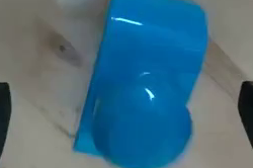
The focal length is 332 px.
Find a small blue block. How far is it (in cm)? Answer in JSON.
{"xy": [144, 91], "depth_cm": 9.0}
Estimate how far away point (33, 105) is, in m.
0.153
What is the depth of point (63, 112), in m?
0.154
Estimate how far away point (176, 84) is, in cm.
9.9
